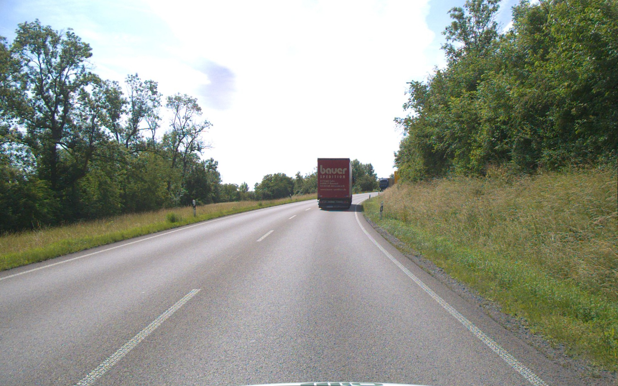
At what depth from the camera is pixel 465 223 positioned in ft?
53.8

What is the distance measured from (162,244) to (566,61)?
12110 millimetres

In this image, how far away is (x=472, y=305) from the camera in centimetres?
712

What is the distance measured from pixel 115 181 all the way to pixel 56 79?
512 inches

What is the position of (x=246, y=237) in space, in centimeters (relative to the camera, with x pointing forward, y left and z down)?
(1697, 222, 149)

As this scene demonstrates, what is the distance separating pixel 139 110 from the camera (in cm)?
7553

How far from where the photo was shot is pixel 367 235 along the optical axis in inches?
717

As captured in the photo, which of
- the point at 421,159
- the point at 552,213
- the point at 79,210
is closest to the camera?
the point at 552,213

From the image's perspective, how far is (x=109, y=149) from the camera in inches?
2260

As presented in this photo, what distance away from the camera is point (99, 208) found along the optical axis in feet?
214

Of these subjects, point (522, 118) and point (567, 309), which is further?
point (522, 118)

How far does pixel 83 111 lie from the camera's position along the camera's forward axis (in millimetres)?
54950

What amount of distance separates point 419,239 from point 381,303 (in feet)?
28.1

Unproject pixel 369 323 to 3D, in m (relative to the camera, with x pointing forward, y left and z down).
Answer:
(6.10, -0.66, 1.49)

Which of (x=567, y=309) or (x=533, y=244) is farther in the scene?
(x=533, y=244)

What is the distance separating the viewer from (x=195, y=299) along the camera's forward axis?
7289mm

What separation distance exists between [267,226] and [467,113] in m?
12.0

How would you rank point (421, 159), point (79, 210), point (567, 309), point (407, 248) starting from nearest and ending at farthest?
point (567, 309), point (407, 248), point (421, 159), point (79, 210)

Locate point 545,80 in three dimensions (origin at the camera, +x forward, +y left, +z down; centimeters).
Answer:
(1556, -692, -311)

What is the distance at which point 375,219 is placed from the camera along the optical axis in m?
26.6

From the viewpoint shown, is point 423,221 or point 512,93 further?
point 423,221

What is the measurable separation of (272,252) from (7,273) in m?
5.68

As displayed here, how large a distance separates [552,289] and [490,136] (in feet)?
48.6
